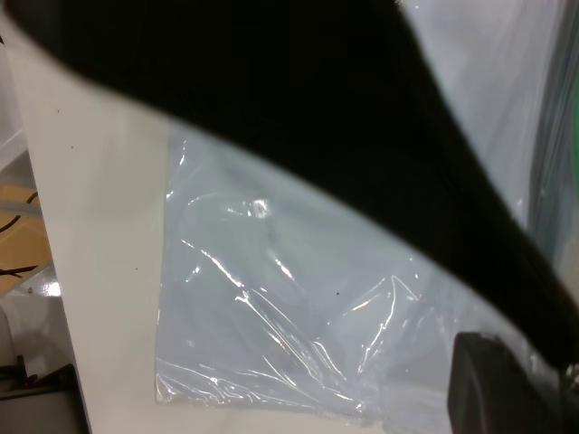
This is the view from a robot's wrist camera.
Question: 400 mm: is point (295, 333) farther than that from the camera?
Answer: no

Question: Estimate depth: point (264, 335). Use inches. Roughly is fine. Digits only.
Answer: 9

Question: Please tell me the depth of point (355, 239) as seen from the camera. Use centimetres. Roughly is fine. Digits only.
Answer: 20

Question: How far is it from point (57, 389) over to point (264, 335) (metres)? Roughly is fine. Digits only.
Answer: 0.55

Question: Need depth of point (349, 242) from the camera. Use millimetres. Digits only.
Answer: 201

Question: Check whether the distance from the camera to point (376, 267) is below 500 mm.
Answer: yes

